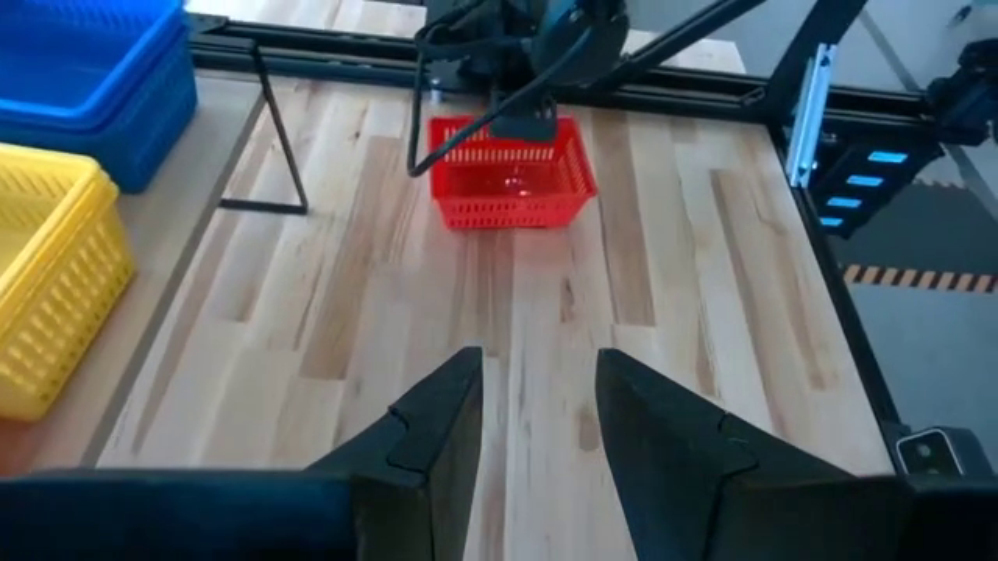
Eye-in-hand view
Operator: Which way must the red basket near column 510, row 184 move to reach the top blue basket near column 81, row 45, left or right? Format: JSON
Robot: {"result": "left"}
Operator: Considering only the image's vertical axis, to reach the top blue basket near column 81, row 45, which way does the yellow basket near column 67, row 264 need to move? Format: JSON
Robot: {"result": "up"}
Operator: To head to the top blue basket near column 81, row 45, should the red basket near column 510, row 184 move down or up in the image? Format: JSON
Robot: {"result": "up"}
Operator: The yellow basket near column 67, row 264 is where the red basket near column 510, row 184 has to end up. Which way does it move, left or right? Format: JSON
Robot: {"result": "left"}
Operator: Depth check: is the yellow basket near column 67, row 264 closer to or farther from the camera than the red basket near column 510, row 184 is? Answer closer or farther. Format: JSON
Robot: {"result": "closer"}
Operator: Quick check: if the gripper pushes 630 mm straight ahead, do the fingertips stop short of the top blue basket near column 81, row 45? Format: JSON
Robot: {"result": false}
